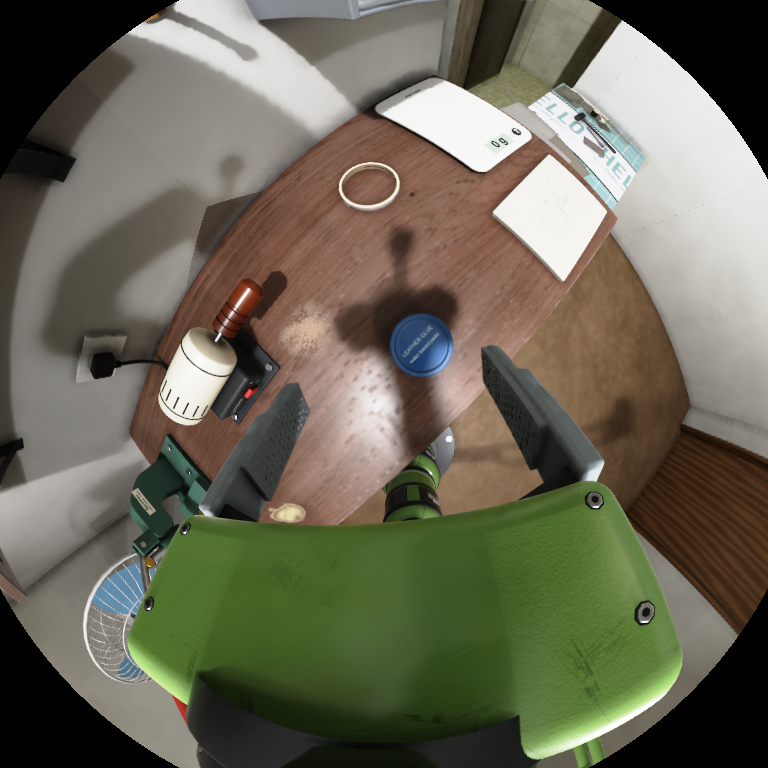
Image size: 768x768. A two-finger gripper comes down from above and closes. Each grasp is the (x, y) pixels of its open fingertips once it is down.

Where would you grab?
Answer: [[419, 380], [420, 308]]

